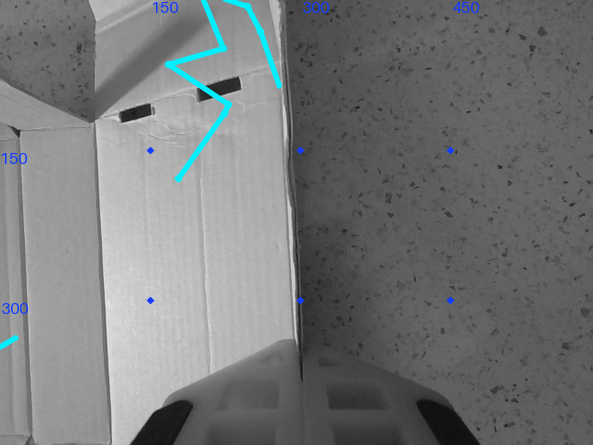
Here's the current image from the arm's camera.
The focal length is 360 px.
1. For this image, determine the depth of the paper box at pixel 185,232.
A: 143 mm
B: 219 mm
A
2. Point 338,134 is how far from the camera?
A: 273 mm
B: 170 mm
B
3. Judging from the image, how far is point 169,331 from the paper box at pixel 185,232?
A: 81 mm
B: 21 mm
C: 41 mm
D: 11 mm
C
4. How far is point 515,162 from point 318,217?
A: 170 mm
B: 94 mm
B
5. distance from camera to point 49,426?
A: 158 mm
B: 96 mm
A
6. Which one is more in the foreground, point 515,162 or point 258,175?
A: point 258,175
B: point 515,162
A
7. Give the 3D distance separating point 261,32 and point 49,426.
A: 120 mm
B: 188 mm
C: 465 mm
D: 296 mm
B
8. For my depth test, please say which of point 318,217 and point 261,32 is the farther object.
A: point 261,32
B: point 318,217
B
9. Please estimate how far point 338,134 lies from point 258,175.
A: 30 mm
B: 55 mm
B
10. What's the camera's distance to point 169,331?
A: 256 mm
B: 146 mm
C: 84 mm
B
